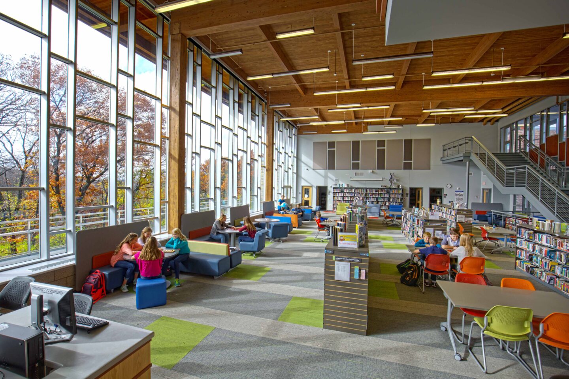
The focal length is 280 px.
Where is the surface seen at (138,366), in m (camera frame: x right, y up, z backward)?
(-1.15, -1.39, -2.21)

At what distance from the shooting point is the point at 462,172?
1908 centimetres

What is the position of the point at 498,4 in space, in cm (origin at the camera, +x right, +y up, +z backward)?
(262, 227, -344)

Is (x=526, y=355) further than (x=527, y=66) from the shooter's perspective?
No

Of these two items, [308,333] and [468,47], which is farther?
[468,47]

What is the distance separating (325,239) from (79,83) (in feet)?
28.5

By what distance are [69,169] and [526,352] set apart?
773 cm

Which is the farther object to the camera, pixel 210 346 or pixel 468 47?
pixel 468 47

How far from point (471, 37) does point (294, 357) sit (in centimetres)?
987

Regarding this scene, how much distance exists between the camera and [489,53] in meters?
9.58

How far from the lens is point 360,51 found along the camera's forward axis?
9.76 meters

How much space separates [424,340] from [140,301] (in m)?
4.35

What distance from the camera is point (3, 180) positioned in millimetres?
4383

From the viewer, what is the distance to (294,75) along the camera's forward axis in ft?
39.8

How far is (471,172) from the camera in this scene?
19.0m

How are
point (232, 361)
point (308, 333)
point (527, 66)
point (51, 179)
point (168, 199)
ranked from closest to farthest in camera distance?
1. point (232, 361)
2. point (308, 333)
3. point (51, 179)
4. point (168, 199)
5. point (527, 66)

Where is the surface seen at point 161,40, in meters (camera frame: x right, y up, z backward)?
(-3.28, 3.98, -7.52)

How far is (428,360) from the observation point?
3.40 meters

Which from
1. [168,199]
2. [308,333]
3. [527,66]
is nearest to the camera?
[308,333]

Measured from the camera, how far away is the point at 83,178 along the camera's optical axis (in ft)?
18.5

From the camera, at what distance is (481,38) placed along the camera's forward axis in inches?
332

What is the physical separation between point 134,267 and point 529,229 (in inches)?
353

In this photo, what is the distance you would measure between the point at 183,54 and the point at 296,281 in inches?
264
